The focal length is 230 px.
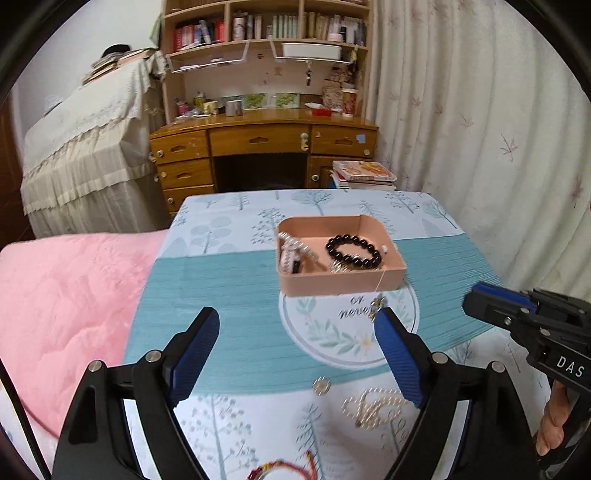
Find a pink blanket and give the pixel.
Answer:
[67,303]

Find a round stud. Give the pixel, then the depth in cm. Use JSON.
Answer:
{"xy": [321, 387], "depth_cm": 21.7}

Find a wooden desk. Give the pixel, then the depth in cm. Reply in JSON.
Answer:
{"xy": [259, 140], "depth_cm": 100.6}

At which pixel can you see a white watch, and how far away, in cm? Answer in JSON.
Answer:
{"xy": [292, 255], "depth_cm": 29.6}

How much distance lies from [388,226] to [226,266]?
1.072ft

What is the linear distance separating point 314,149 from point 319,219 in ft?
2.65

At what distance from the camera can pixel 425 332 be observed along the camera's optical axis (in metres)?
0.26

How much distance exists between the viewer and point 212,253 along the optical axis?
375mm

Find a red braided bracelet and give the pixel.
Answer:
(281, 470)

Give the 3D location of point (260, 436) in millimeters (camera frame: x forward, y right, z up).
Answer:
(175, -34, -192)

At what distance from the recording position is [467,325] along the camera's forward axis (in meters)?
0.26

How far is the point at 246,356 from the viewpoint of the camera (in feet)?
0.81

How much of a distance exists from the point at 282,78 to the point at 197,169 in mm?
845

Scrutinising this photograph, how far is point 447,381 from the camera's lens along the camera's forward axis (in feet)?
0.18

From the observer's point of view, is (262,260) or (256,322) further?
(262,260)

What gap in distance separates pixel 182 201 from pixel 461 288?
4.388 ft

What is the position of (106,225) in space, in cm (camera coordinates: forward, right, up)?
(109.0, -120.4, 16.3)

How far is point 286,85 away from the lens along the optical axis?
122.9 cm

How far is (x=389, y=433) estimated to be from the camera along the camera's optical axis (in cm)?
17.0

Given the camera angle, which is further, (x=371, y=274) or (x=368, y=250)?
(x=368, y=250)

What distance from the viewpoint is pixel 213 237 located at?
403 mm

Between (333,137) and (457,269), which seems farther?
(333,137)

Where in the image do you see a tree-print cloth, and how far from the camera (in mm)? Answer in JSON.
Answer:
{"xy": [236, 281], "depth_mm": 331}
